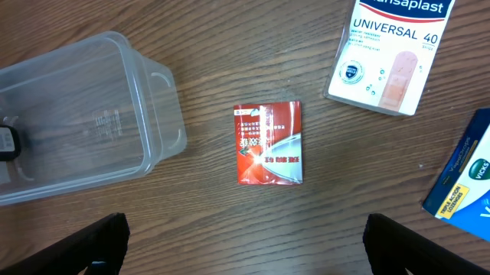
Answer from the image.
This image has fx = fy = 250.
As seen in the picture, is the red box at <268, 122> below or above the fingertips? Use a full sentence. In the picture, the red box at <268, 122> is above the fingertips.
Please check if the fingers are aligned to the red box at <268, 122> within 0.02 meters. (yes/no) no
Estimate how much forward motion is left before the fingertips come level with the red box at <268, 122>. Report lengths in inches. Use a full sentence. The forward distance from the fingertips along the gripper's axis to the red box at <268, 122> is 6.7 inches.
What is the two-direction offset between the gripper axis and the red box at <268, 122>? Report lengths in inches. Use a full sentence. Aligning the claw with the red box at <268, 122> in the end effector's frame takes 1.0 inches to the right and 0.9 inches down.
